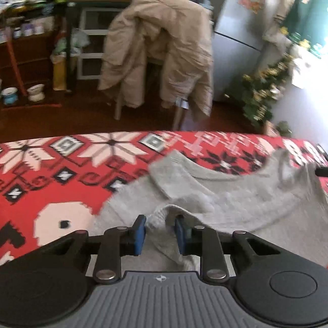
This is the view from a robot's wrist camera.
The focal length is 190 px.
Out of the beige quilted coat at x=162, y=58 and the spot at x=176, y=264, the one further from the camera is the beige quilted coat at x=162, y=58.
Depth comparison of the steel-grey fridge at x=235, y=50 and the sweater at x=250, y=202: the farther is the steel-grey fridge.
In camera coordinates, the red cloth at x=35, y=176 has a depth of 0.194 m.
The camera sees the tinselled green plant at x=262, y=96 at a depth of 1.226 m.
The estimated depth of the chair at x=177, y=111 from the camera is 1.069 m.
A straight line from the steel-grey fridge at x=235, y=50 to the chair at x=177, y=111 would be 0.774 m long.
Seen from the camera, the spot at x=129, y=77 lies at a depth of 0.849 m.
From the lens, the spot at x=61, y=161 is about 0.220 m away.
